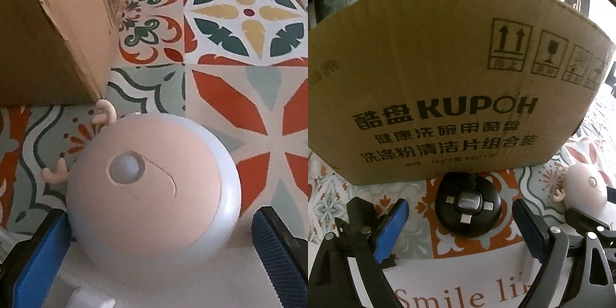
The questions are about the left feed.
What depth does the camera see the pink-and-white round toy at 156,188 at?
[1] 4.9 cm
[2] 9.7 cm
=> [2]
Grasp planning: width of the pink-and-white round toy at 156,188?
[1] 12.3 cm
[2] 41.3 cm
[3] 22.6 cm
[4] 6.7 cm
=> [4]
